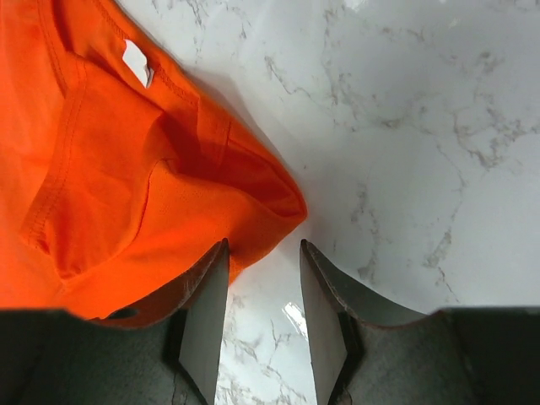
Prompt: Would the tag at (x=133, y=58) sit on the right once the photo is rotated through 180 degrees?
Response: yes

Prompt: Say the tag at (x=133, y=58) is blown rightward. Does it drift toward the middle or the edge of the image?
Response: the middle

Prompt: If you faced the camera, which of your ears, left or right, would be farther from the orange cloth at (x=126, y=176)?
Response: left

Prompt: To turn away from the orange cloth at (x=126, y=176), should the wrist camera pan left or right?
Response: right

